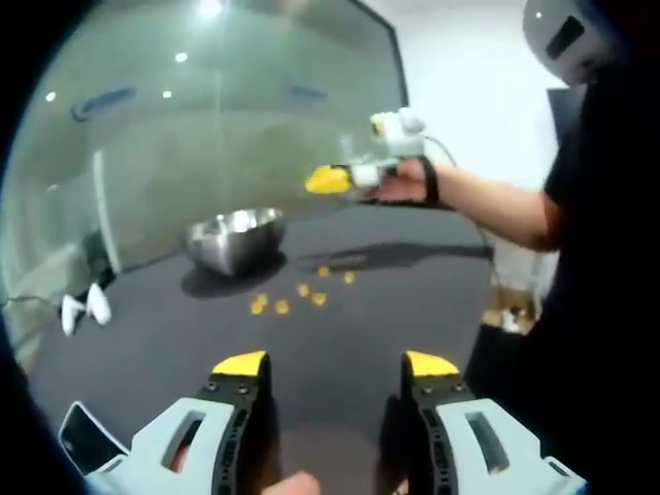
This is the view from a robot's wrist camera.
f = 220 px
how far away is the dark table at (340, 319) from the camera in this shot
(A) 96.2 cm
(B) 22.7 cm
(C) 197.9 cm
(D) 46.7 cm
(B)
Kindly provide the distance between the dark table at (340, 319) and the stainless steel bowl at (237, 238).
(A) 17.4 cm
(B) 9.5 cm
(A)
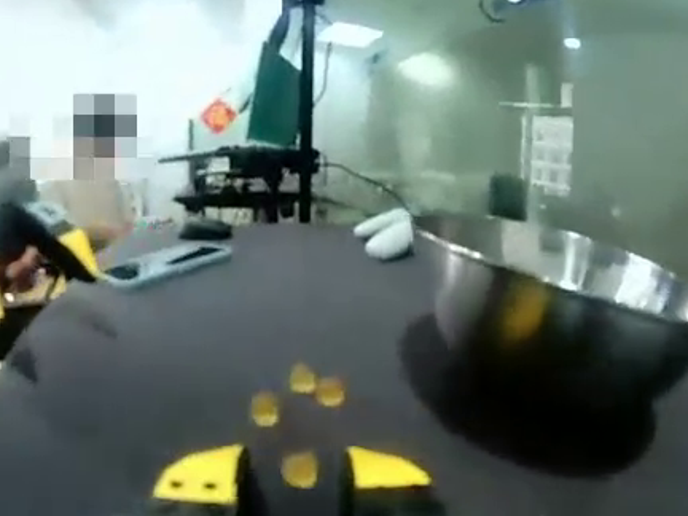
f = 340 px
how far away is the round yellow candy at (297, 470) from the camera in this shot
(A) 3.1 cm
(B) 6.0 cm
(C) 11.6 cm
(C)
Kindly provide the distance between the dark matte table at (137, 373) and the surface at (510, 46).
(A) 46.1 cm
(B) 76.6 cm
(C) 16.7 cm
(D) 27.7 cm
(B)
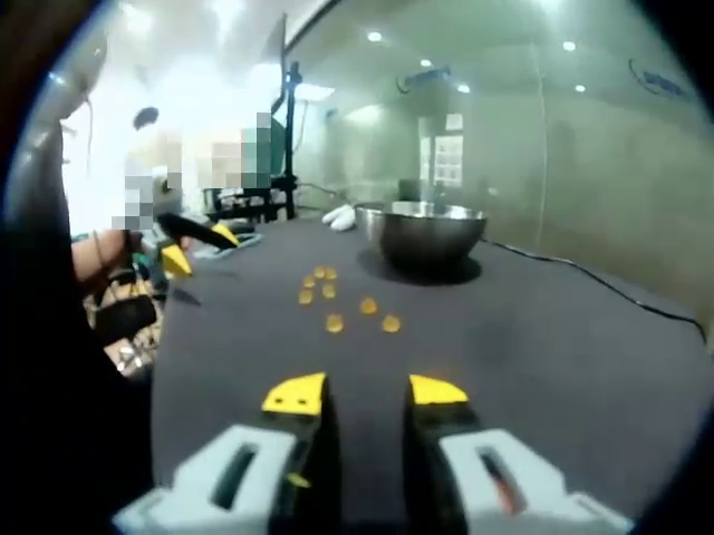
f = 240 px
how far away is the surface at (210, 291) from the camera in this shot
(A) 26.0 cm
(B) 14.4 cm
(A)
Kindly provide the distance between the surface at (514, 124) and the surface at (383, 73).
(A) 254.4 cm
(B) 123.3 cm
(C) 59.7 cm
(C)
